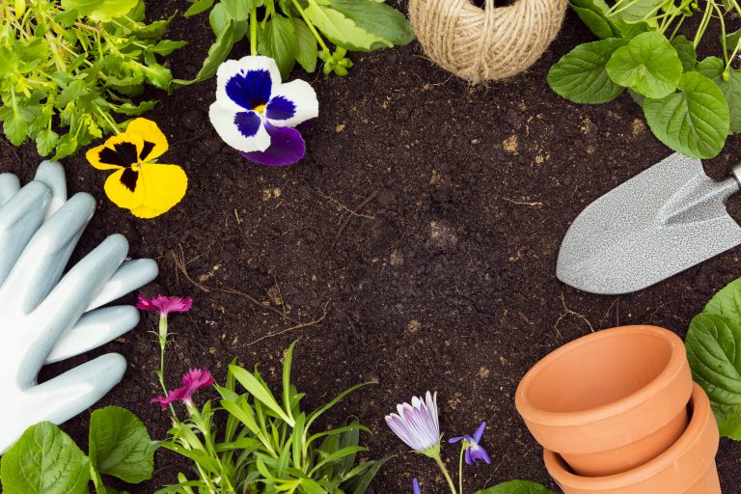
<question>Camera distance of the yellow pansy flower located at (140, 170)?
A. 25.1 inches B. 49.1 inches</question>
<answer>A. 25.1 inches</answer>
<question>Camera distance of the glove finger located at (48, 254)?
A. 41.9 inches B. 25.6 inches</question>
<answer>B. 25.6 inches</answer>
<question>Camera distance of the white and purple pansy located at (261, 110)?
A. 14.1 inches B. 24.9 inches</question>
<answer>B. 24.9 inches</answer>
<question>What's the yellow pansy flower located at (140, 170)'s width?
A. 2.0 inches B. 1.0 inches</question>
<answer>A. 2.0 inches</answer>
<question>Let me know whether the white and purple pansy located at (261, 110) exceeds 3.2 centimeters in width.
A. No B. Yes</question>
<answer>B. Yes</answer>
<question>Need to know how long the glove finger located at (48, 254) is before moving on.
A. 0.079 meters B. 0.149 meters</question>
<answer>A. 0.079 meters</answer>
